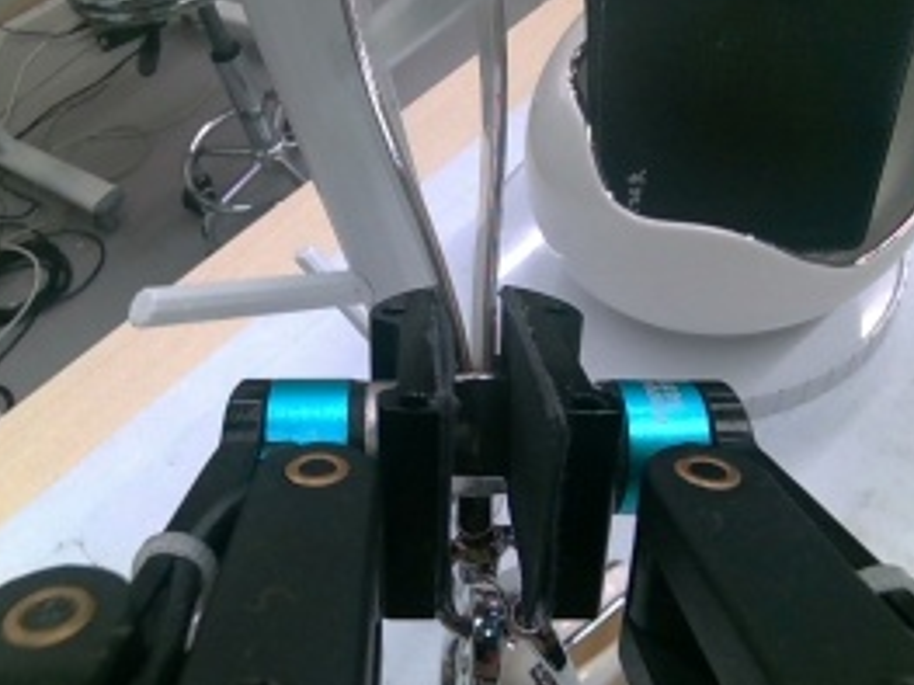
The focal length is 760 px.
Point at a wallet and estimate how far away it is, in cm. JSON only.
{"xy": [752, 29], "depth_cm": 21.5}
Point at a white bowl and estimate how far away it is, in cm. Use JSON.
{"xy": [693, 276], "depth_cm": 23.0}
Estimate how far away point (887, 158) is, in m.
0.26
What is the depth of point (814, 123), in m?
0.23
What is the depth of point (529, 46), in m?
0.45
